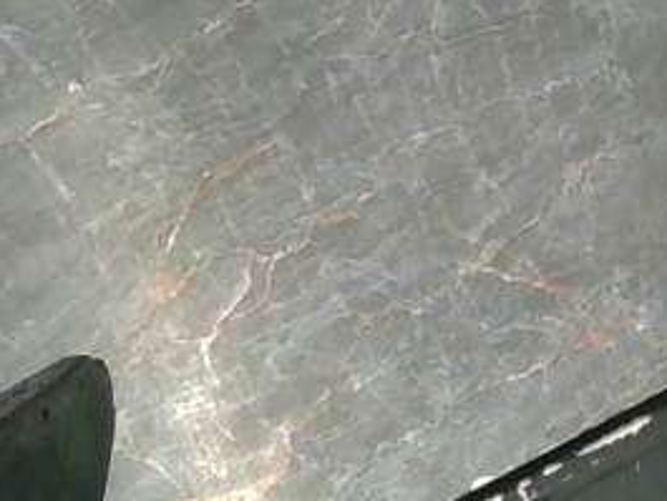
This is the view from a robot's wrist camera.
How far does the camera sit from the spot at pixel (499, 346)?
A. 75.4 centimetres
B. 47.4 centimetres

B

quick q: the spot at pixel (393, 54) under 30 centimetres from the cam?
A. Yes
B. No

B

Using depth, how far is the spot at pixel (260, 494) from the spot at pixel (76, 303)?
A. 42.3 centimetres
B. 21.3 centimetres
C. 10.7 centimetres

C

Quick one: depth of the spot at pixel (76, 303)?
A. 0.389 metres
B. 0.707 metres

A

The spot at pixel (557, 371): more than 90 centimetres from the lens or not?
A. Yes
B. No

B

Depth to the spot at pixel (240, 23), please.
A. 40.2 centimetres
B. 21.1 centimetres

A

